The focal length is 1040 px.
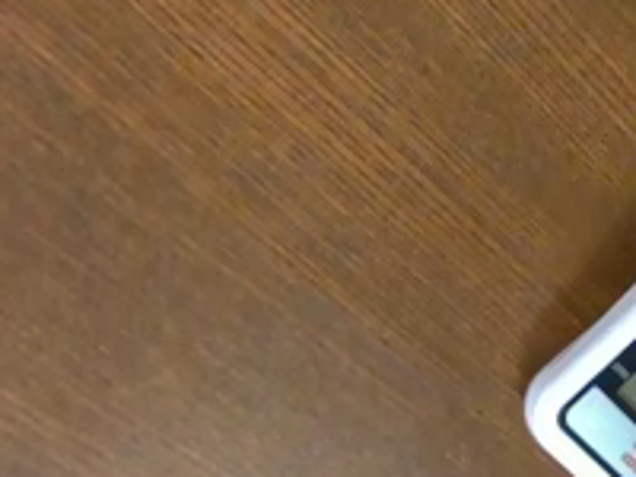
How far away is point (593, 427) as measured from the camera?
25.6cm

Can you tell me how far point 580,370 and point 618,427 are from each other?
21 mm

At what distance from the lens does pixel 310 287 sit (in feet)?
0.829

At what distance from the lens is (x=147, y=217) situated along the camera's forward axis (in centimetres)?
24.3

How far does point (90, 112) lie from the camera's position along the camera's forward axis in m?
0.237

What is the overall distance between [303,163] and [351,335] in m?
0.044

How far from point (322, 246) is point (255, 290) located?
19 mm

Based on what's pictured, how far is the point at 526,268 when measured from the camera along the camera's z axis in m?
0.261

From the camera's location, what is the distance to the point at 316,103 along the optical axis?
0.800 ft

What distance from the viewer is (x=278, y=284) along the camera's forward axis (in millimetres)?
251

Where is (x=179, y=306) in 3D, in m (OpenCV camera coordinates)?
(-0.031, 0.016, 0.248)

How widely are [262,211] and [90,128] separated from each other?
0.041m

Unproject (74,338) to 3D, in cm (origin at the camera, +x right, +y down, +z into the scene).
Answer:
(-5.3, 2.3, 24.6)

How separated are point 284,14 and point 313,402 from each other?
93 mm

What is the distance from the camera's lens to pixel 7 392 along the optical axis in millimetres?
246

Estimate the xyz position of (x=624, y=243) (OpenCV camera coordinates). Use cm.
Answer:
(8.1, 0.1, 26.5)

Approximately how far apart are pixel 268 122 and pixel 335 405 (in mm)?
72

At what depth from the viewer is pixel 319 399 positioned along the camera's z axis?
0.259 metres
